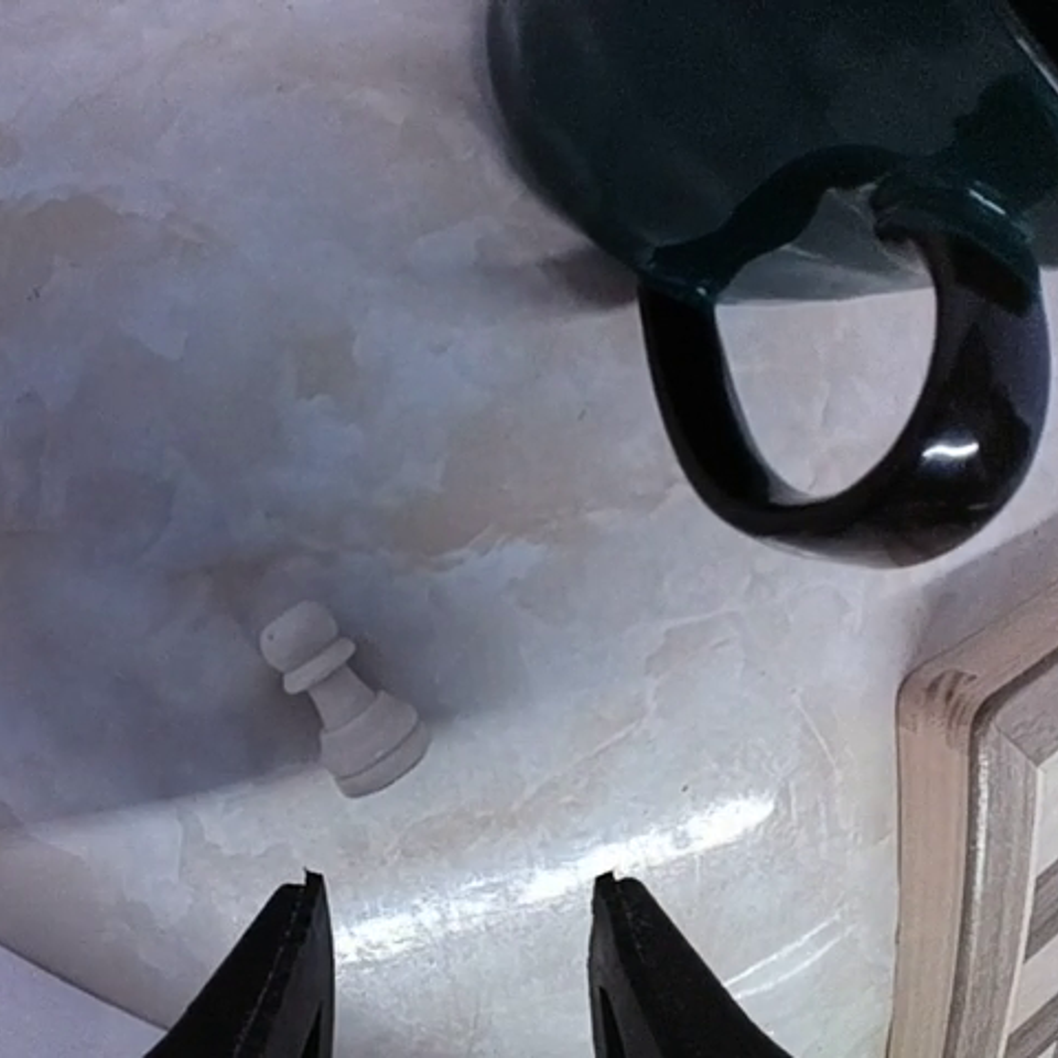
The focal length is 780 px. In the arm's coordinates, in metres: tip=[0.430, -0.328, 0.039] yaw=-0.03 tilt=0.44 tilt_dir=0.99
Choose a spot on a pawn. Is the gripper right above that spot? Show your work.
Pawn: at (375, 737)
Going straight down, the gripper lands at: (417, 827)
Offset right in the picture ≈ -0.006 m
Offset up in the picture ≈ 0.017 m
Picture right, in the arm's axes = (cos(yaw), sin(yaw)) = (cos(-0.03), sin(-0.03)) = (1.000, -0.030)
Picture up, in the arm's axes = (-sin(yaw), cos(yaw)) = (0.030, 1.000)
Move = offset right × picture right + offset up × picture up = -0.006 × (1.000, -0.030) + 0.017 × (0.030, 1.000) = (-0.005, 0.017) m
Goal = tip + move = (0.430, -0.328) + (-0.005, 0.017) = (0.425, -0.311) m
Length of the move = √((-0.005)² + 0.017²) = 0.018 m
Lined up (within 0.02 m)? 0.018 < 0.02, so yes
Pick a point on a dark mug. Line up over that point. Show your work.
Dark mug: at (783, 142)
Going straight down, the gripper lands at: (417, 827)
Offset right in the picture ≈ 0.026 m
Offset up in the picture ≈ 0.089 m
Picture right, in the arm's axes = (cos(yaw), sin(yaw)) = (cos(-0.03), sin(-0.03)) = (1.000, -0.030)
Picture up, in the arm's axes = (-sin(yaw), cos(yaw)) = (0.030, 1.000)
Move = offset right × picture right + offset up × picture up = 0.026 × (1.000, -0.030) + 0.089 × (0.030, 1.000) = (0.029, 0.088) m
Goal = tip + move = (0.430, -0.328) + (0.029, 0.088) = (0.459, -0.240) m
Length of the move = √(0.029² + 0.088²) = 0.093 m
Lined up to begin with (within 0.02 m)? 0.093 ≥ 0.02, so no
